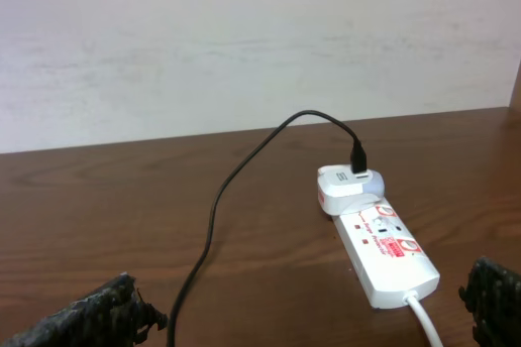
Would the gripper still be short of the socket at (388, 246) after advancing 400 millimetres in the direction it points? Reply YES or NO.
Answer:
NO
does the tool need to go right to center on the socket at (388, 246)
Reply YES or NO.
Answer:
YES
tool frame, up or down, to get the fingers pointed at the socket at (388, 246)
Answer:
down
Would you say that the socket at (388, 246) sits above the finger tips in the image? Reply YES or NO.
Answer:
YES
